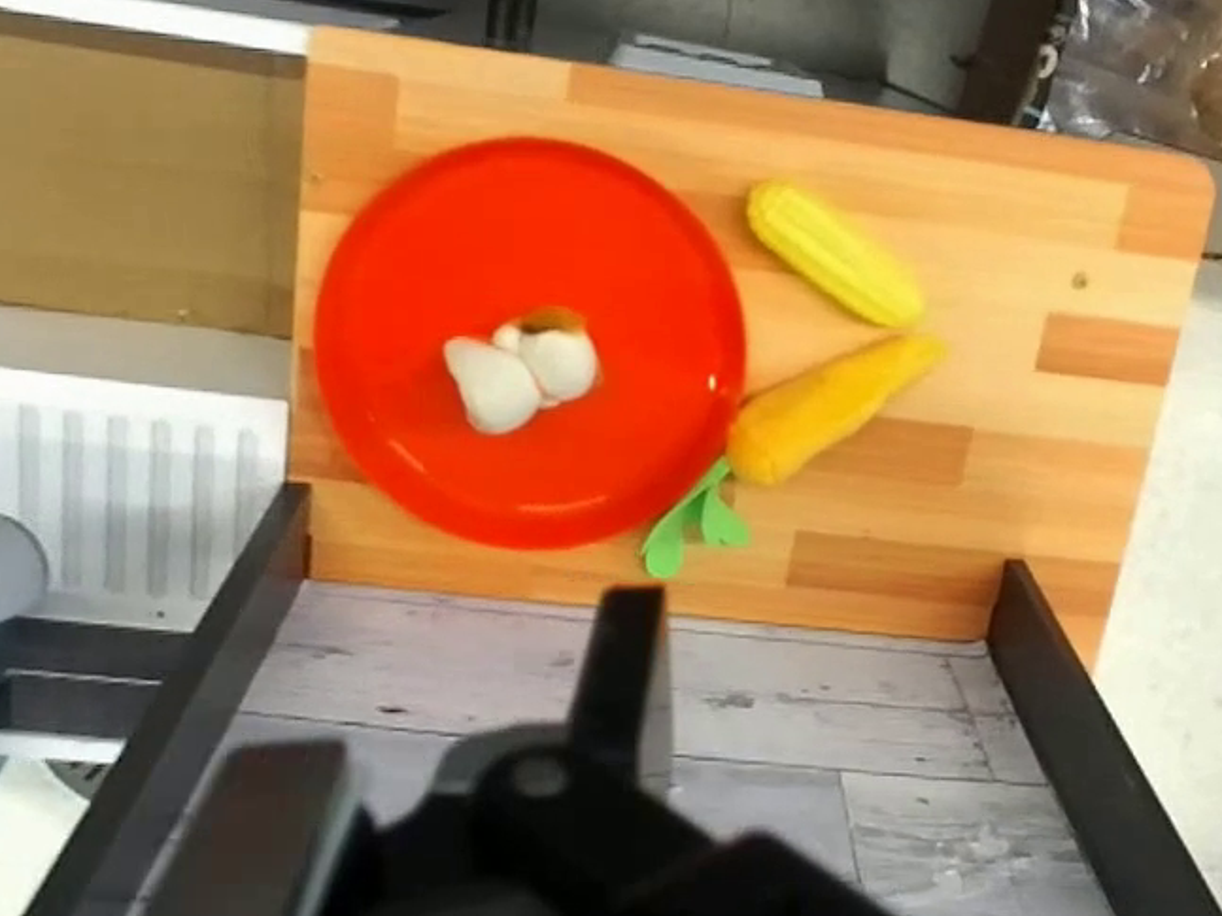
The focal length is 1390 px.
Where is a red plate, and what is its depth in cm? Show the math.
Location: (518, 227)
Endpoints: (317, 324), (744, 363)
Size in pixels = √((744 − 317)² + (363 − 324)²) = 429 px
Real size ≈ 18.4 cm
Distance = focal length × real size ÷ size in pixels = 1390 × 18.4 ÷ 429 = 59.6 cm
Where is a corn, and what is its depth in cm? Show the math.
Location: (811, 237)
Endpoints: (752, 190), (916, 320)
Size in pixels = √((916 − 752)² + (320 − 190)²) = 209 px
Real size ≈ 8.9 cm
Distance = focal length × real size ÷ size in pixels = 1390 × 8.9 ÷ 209 = 59.2 cm
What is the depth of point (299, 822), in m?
0.10
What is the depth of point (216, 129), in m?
0.67
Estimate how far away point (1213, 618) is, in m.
1.28
